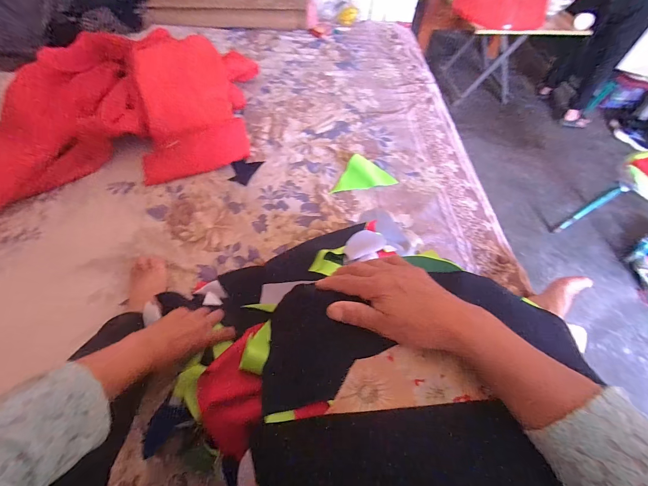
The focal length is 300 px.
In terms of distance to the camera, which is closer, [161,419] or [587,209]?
[161,419]

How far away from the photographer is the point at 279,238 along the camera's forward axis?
728 millimetres

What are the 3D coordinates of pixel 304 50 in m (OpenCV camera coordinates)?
(-0.077, -0.775, 1.207)

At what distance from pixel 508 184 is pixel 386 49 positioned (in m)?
1.196

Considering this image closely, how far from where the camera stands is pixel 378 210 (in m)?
0.790

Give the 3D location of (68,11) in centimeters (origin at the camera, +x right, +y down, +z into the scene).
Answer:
(-87.6, -79.1, 102.9)

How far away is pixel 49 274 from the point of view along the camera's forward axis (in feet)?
2.005

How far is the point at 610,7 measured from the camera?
179.1cm

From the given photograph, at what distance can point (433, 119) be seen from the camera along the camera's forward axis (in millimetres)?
1038

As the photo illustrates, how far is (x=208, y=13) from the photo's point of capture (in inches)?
47.45

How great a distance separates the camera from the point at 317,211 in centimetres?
77.4

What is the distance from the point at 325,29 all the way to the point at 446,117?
2.226 feet

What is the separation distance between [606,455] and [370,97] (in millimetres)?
1084

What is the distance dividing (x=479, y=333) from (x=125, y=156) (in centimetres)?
88.9

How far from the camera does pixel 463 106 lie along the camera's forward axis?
2.159 m

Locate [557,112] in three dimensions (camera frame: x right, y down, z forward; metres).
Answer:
(1.608, -0.898, 2.076)

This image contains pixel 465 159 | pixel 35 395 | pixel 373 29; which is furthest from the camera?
pixel 373 29

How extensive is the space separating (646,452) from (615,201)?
2072 mm

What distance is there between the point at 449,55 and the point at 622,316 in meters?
2.025

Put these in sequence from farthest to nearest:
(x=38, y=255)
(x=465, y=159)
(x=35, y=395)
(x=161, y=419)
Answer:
(x=465, y=159), (x=38, y=255), (x=161, y=419), (x=35, y=395)

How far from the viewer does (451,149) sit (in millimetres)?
970

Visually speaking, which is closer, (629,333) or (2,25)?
(2,25)

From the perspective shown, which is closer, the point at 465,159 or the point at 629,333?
the point at 465,159
